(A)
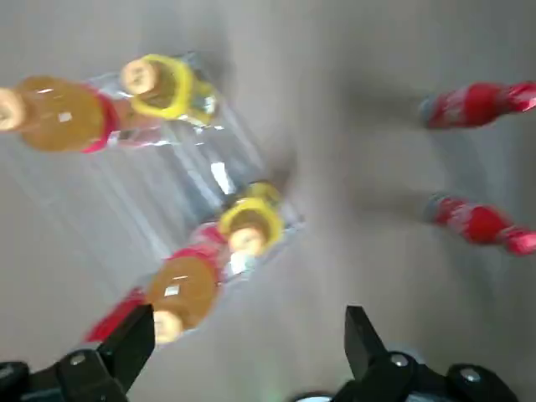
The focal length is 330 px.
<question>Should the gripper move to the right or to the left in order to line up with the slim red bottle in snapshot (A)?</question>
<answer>right</answer>
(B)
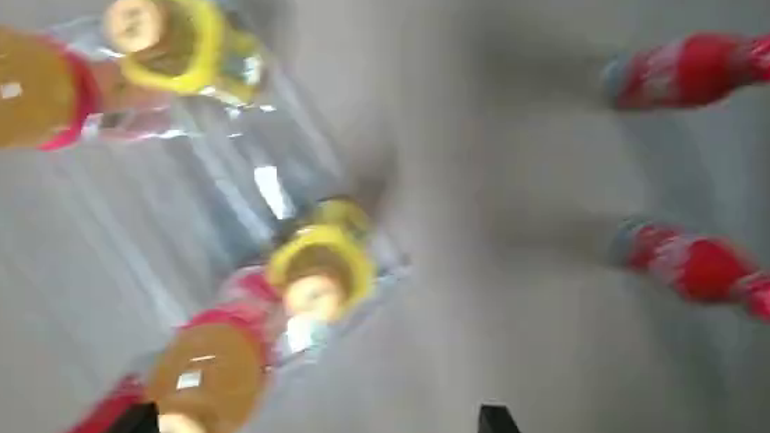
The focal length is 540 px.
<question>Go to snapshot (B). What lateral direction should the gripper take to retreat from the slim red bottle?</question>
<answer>left</answer>
